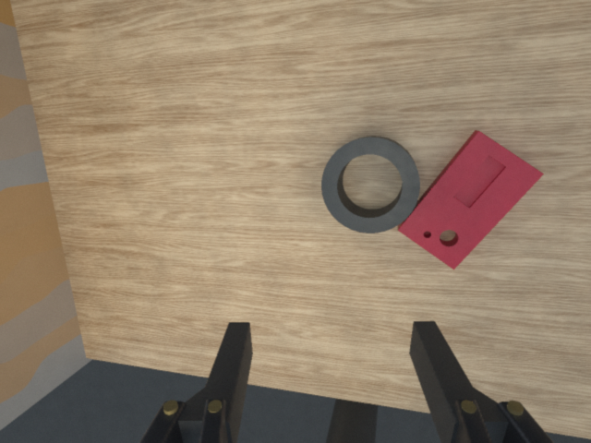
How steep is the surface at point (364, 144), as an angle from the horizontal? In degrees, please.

0

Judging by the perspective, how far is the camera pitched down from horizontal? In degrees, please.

68

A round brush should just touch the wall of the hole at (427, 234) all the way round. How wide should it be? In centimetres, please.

0.9

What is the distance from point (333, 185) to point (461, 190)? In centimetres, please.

15.1

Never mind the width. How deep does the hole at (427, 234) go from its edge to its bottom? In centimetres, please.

1.7

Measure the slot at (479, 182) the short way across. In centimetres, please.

2.3

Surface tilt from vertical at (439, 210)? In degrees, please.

90

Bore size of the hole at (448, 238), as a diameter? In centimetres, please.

2.1

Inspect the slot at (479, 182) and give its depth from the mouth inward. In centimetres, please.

0.5

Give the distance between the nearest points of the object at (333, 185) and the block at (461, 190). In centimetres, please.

0.5

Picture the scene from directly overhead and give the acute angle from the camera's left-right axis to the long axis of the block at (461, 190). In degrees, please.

57

